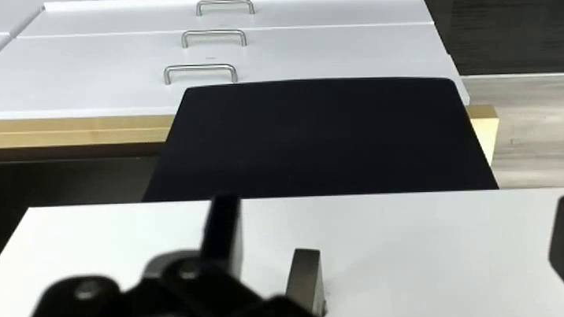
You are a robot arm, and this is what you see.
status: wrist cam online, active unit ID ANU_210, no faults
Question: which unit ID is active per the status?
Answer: ANU_210

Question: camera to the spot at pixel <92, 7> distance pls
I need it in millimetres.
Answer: About 1197 mm.

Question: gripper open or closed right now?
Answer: The gripper looks open.

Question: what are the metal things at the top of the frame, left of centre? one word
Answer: Handles

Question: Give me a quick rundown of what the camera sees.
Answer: Blurry dark gripper parts are in the foreground over a plain white surface. Beyond that is a flat black panel-like object with rounded far corners, and behind it white fronts with metal pulls and a light wood edge. Some greyish flooring shows on the right.

